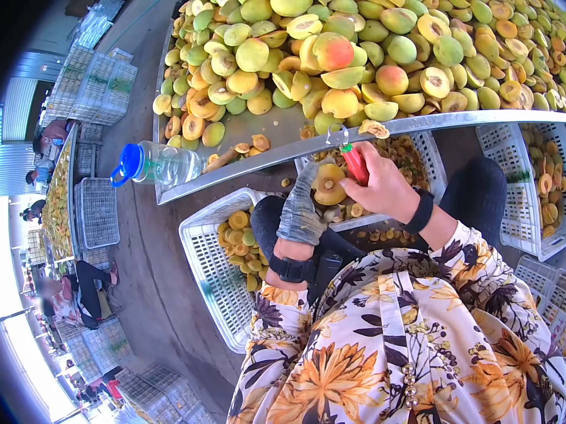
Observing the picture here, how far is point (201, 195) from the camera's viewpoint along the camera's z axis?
3.354 ft

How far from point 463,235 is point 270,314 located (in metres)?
0.30

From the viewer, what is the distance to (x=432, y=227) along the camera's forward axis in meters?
0.23

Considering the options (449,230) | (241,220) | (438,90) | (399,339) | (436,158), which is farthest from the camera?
(241,220)

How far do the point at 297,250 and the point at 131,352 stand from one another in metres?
2.55

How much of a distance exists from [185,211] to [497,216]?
4.067ft

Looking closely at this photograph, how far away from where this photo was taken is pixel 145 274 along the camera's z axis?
127.9 centimetres

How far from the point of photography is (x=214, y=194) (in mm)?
1011

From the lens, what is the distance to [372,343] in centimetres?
18.2

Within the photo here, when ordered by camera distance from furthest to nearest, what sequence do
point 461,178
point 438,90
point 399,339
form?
point 461,178
point 438,90
point 399,339

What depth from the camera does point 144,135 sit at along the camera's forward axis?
124.9 centimetres

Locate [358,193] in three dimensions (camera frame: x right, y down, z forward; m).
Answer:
(0.098, -0.025, 0.274)

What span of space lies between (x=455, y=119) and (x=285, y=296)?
0.42 meters

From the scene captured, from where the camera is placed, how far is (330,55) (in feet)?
0.86

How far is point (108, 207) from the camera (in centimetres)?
129.2

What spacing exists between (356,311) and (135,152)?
1.524 feet

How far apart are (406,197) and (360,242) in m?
0.56

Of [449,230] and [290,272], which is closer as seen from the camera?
[449,230]

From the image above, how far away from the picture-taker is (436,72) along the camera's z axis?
253mm

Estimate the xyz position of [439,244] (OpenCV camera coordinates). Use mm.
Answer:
(202, 42, 228)

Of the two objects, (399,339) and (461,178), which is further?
(461,178)

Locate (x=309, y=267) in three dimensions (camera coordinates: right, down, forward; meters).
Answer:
(0.040, 0.084, 0.322)
